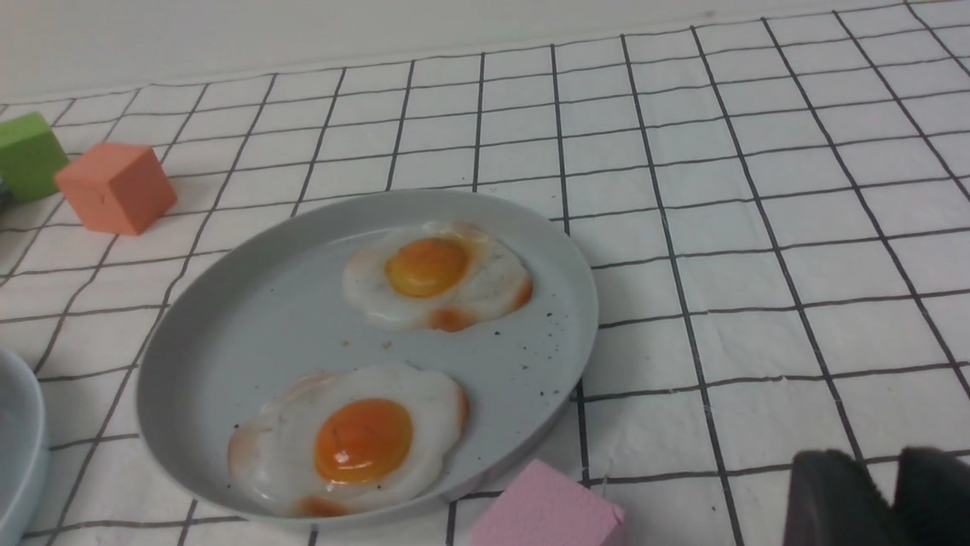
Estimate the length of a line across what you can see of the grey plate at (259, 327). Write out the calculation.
Physical span ≈ 18.3 cm
Edge pixels: (142, 436), (594, 286)
Apparent span = √((594 - 142)² + (436 - 286)²) = 476 px
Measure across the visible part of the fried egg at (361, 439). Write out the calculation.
Physical span ≈ 8.9 cm
Edge pixels: (227, 456), (462, 427)
Apparent span = √((462 - 227)² + (456 - 427)²) = 237 px
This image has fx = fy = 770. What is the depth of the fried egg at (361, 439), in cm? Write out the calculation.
Distance = focal length · physical span / apparent span = 770 · 8.9 / 237 = 28.9 cm
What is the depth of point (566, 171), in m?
0.42
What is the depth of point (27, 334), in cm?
36.8
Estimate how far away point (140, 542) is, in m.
0.28
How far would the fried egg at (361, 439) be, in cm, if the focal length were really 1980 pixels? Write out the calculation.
Distance = focal length · physical span / apparent span = 1980 · 8.9 / 237 = 74.4 cm
